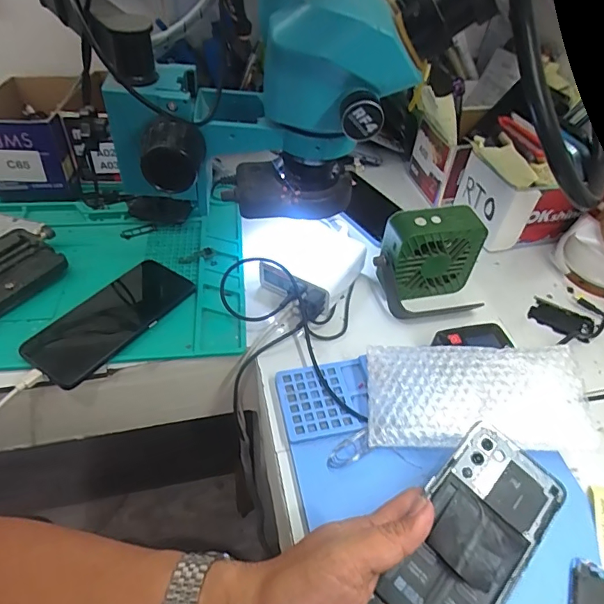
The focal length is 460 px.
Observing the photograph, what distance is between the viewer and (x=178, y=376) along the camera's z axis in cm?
46.0

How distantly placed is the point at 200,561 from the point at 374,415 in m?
0.168

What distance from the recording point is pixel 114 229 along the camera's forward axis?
57.0 cm

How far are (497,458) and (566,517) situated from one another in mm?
96

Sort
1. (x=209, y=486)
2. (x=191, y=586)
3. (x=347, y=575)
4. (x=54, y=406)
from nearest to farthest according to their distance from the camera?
(x=347, y=575) < (x=191, y=586) < (x=54, y=406) < (x=209, y=486)

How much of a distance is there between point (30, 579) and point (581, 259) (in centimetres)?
58.8

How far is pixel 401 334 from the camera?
0.481 metres

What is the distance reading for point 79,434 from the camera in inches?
19.60

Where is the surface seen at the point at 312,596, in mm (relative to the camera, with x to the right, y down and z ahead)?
(6, 159, 247)

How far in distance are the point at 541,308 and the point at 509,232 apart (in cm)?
10.4

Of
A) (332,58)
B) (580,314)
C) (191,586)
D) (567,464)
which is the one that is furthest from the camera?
(580,314)

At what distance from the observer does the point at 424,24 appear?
1.106ft

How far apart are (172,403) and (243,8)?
47.7 cm

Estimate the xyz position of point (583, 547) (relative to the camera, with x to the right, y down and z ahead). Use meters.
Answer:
(0.206, 0.180, 0.336)

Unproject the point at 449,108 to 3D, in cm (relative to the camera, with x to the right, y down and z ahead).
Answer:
(17.2, -22.5, 53.4)

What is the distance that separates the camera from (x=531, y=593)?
31.3cm

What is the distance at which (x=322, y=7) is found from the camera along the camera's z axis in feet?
1.123

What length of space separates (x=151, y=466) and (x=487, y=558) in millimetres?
948

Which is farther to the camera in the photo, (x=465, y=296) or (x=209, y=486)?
(x=209, y=486)

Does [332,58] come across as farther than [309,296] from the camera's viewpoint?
No

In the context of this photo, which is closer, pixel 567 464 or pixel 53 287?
pixel 567 464

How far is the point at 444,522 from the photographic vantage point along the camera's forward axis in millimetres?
288

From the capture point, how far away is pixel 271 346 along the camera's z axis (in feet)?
1.488
